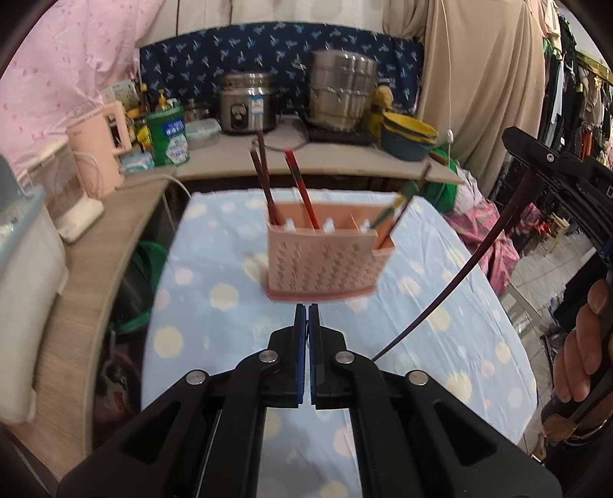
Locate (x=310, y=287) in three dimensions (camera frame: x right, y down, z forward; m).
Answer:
(0.005, 0.059, 0.353)

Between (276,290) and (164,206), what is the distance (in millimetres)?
526

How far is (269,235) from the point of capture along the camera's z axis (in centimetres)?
28.1

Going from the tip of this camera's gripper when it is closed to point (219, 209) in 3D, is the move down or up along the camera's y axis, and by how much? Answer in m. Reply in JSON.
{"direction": "up", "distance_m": 0.125}

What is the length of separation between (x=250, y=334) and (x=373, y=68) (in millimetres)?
917

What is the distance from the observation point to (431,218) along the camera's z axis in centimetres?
59.4

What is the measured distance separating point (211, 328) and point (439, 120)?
1.34 m

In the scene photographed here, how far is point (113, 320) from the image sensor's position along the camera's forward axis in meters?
0.43

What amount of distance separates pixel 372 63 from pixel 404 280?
77.1 centimetres

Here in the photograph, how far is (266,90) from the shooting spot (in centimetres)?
75.0

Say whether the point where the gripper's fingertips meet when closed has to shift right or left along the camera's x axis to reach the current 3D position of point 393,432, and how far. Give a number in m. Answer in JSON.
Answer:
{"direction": "right", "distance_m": 0.022}

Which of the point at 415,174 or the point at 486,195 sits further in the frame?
the point at 486,195

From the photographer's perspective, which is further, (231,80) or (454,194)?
(454,194)

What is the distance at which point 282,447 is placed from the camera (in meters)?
0.21

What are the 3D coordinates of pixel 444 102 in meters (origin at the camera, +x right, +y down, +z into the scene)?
(0.719, -0.762, 0.898)

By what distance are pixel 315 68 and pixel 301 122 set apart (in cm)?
34.7

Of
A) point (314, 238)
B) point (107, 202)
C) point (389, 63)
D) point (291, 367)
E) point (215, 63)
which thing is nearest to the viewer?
point (291, 367)

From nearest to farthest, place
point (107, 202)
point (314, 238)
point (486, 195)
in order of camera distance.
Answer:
point (314, 238)
point (107, 202)
point (486, 195)

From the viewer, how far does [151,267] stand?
25.26 inches

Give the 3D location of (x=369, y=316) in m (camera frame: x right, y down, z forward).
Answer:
(0.101, 0.110, 0.361)

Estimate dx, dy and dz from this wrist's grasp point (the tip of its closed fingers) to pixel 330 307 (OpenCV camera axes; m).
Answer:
(0.038, 0.060, 0.238)

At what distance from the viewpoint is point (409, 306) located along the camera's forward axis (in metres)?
0.38

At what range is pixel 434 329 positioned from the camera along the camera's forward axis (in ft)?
1.14

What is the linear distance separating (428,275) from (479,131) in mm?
1175

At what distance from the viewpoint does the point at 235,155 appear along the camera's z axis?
0.71m

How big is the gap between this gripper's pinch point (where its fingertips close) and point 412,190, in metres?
0.20

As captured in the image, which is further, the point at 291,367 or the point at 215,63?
the point at 215,63
